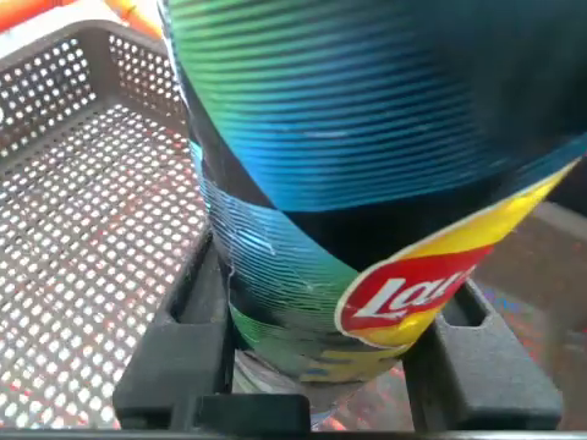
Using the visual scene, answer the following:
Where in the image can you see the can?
(378, 183)

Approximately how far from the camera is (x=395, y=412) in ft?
0.89

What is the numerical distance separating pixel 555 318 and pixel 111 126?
0.43m

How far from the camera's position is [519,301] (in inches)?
12.44

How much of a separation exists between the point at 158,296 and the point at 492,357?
0.28m

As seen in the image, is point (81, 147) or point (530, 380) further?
point (81, 147)

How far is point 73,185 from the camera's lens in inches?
14.32

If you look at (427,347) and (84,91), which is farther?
(84,91)

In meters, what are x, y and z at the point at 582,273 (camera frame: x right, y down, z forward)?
(0.201, 0.037, 0.282)

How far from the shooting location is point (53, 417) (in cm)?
26.5

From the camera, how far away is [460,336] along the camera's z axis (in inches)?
3.20

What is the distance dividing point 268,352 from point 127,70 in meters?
0.39

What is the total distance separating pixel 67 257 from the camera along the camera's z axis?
323 mm

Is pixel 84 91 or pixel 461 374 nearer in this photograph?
pixel 461 374

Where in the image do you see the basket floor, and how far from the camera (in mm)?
(22, 245), 325 mm

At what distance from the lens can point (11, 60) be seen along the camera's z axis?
0.34 metres

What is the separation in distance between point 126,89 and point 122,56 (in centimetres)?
3.5

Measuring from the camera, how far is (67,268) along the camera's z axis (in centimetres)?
31.7

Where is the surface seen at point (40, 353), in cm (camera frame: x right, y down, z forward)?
(-18.4, 9.8, 28.2)
